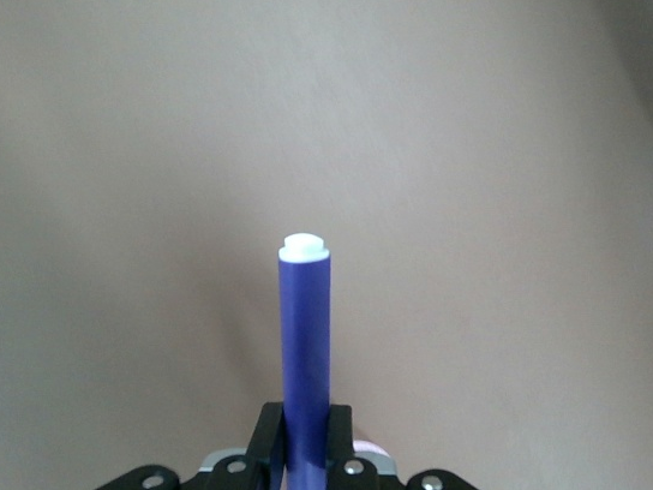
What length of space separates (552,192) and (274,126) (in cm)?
24.5

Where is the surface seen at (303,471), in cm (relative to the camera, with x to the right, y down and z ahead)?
(-0.8, 7.3, 14.8)

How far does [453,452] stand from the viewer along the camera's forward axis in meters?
0.435

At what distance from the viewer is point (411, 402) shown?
424 mm

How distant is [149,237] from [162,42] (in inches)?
5.98

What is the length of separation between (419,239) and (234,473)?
0.309m

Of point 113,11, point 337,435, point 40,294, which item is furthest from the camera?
point 40,294

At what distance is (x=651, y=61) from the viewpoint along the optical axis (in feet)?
1.269

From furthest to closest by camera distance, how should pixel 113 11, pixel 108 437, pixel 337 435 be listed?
pixel 108 437, pixel 113 11, pixel 337 435

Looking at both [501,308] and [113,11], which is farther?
[501,308]

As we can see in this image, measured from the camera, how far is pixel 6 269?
0.381m

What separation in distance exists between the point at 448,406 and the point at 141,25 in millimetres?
413

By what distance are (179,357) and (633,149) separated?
43.3 centimetres

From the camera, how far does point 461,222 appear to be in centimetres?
40.0

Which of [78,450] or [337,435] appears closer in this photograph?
[337,435]

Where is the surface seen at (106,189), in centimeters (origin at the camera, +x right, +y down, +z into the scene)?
(-17.7, -4.5, 37.6)

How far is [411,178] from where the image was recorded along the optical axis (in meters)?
0.391

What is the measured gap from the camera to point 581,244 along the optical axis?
0.409 metres

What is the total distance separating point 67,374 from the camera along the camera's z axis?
399mm

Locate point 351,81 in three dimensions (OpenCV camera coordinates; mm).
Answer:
(20, -131, 375)

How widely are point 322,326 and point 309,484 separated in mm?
55

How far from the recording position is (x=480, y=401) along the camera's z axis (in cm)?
42.8

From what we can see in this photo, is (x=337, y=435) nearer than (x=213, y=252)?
Yes
